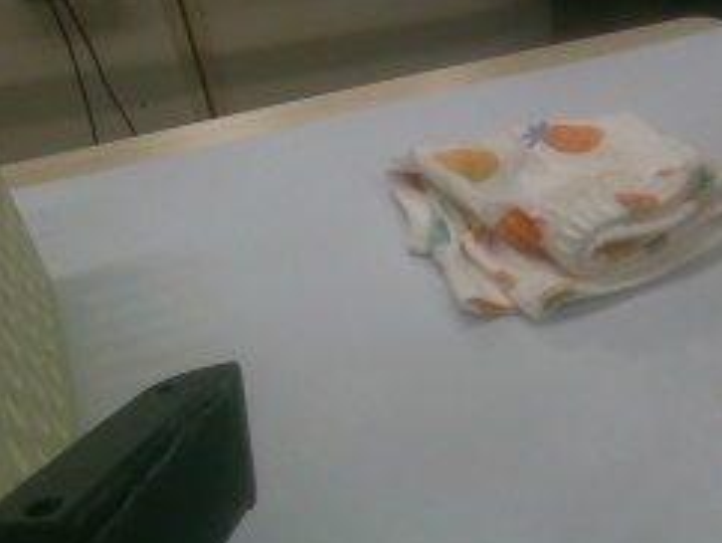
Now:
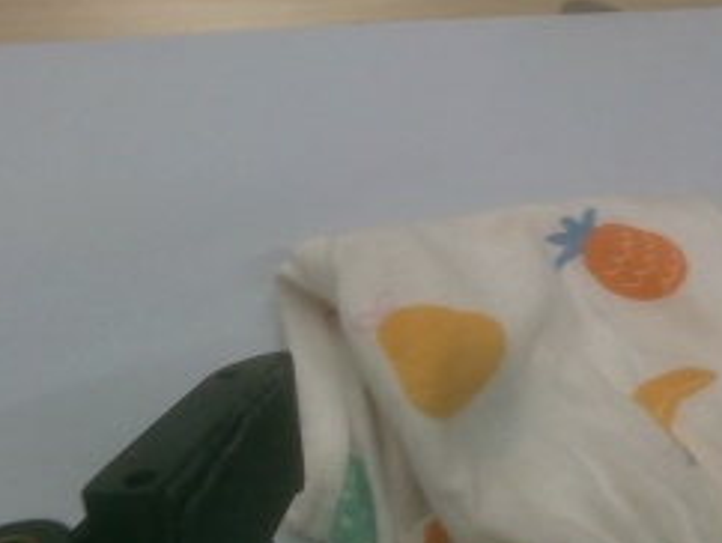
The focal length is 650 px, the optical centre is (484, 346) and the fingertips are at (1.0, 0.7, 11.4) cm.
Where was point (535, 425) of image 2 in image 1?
[521, 187]
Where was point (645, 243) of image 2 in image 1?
[578, 130]
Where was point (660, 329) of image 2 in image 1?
[592, 161]
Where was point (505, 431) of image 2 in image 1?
[505, 188]
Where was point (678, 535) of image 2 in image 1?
[587, 191]
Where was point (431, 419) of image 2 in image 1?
[465, 179]
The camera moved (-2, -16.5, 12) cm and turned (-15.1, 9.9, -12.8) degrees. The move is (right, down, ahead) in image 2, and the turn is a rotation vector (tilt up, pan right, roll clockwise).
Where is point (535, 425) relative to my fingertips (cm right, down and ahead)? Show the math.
Same point in image 1: (521, 187)
Lens distortion: small
Corrected for the turn = (521, 187) rotated by (15.1, -9.9, 12.8) degrees = (465, -10)
Shift in y = -10 - 425 = -435 px
Pixels from centre = -10 - 346 = -356 px
Depth = (focal length * move down - pixels from centre * move ahead) / shift = (650 * (-16.5) - (-356) * 12) / (-435) = (-10725 - (-4272)) / (-435) = -6453 / (-435) = 14.8 cm
Right of the camera = (x - centre x) * depth / focal length = (535 - 484) * 14.8 / 650 = 1.2 cm
Down from the camera = (y - centre y) * depth / focal length = (425 - 346) * 14.8 / 650 = 1.8 cm
Offset = (right, down, depth) - fingertips = (1.2, 1.8, 14.8) - (1.0, 0.7, 11.4) = (0.2, 1.1, 3.4) cm
Between the fingers? no
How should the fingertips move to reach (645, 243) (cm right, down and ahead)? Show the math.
Same point in image 1: (578, 130)
Lens distortion: small
Corrected for the turn = (578, 130) rotated by (15.1, -9.9, 12.8) degrees = (541, -59)
Shift in y = -59 - 243 = -302 px
Pixels from centre = -59 - 346 = -405 px
Depth = (focal length * move down - pixels from centre * move ahead) / shift = (650 * (-16.5) - (-405) * 12) / (-302) = (-10725 - (-4860)) / (-302) = -5865 / (-302) = 19.4 cm
Right of the camera = (x - centre x) * depth / focal length = (645 - 484) * 19.4 / 650 = 4.8 cm
Down from the camera = (y - centre y) * depth / focal length = (243 - 346) * 19.4 / 650 = -3.1 cm
Offset = (right, down, depth) - fingertips = (4.8, -3.1, 19.4) - (1.0, 0.7, 11.4) = (3.8, -3.8, 8.0) cm
Between the fingers? no
